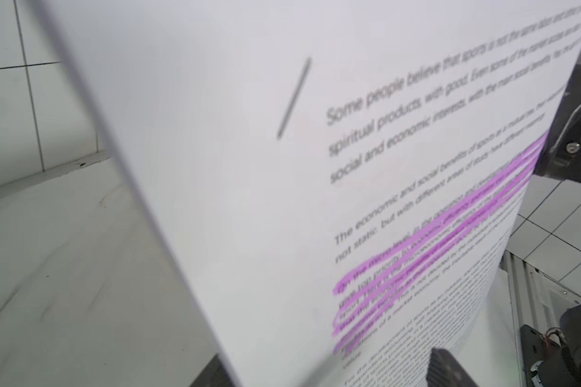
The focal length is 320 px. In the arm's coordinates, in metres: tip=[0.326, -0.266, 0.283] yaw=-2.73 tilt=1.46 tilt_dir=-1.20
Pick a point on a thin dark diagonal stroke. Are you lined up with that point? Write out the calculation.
Thin dark diagonal stroke: pixel (294, 97)
Where the gripper would land if lowered straight down: (326, 363)
Error right in the image ≈ -0.029 m
Error up in the image ≈ -0.002 m
Image right, in the arm's axes = (cos(yaw), sin(yaw)) = (cos(-2.73), sin(-2.73)) = (-0.916, -0.400)
Image up, in the arm's axes = (-sin(yaw), cos(yaw)) = (0.400, -0.916)
Move = error right · image right + error up · image up = -0.029 · (-0.916, -0.400) + (-0.002) · (0.400, -0.916) = (0.026, 0.013) m
Target = tip + move = (0.326, -0.266) + (0.026, 0.013) = (0.352, -0.253) m
Distance to move = √(0.026² + 0.013²) = 0.029 m
Lined up (within 0.02 m)? 0.029 ≥ 0.02, so no
